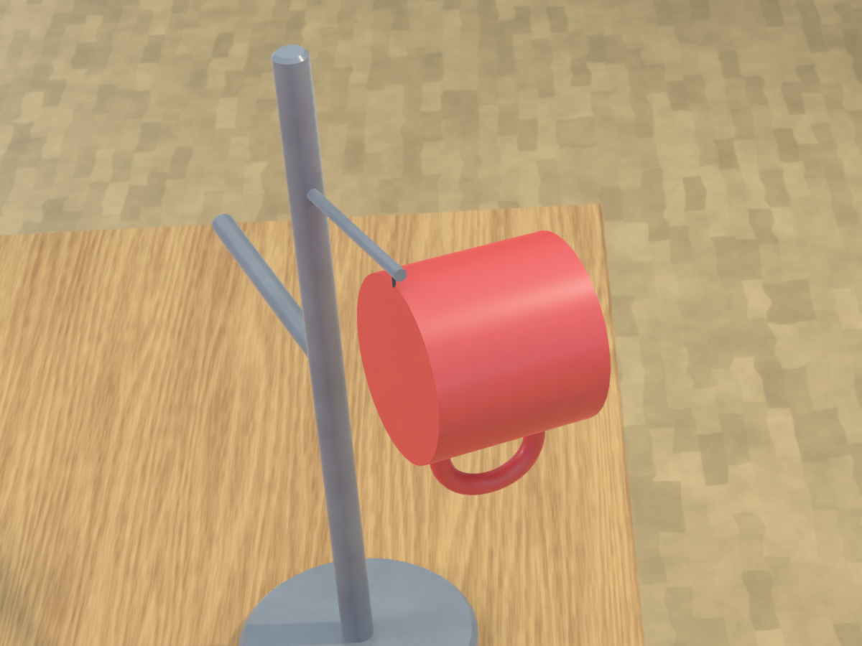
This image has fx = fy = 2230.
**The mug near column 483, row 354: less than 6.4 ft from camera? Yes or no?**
yes

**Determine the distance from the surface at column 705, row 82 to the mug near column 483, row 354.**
approx. 7.7 ft

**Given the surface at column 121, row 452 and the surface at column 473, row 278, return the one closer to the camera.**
the surface at column 473, row 278

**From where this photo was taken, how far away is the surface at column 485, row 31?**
approx. 11.2 ft

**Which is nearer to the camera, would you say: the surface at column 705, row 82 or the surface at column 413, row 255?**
the surface at column 413, row 255

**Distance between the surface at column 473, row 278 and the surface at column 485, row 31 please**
approx. 8.2 ft

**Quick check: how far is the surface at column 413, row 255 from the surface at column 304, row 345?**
approx. 1.4 ft

